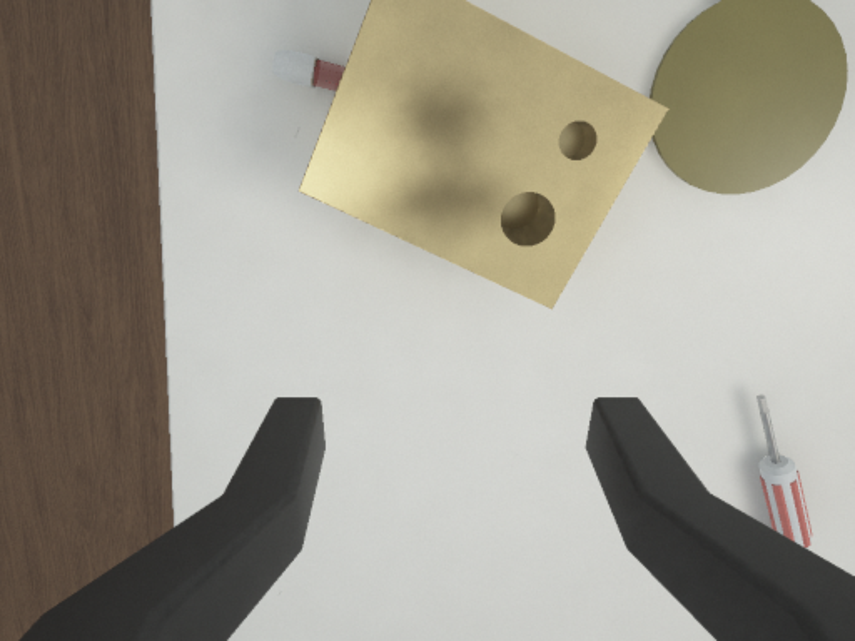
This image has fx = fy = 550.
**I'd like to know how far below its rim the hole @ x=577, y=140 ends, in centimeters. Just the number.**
2.1

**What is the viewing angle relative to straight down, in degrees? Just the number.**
20

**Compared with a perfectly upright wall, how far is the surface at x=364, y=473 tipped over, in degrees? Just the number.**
90

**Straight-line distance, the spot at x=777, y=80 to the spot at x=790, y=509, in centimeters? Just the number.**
24.0

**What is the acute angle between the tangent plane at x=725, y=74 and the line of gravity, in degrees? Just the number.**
90

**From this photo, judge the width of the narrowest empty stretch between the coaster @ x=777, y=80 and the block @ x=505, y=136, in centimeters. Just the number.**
1.2

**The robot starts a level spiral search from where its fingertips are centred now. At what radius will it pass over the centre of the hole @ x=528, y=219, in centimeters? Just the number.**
3.6

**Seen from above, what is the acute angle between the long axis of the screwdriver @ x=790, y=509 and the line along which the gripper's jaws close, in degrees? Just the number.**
67

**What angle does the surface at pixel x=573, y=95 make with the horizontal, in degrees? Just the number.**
0

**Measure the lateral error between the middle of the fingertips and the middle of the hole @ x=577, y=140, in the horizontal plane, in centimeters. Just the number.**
6.8

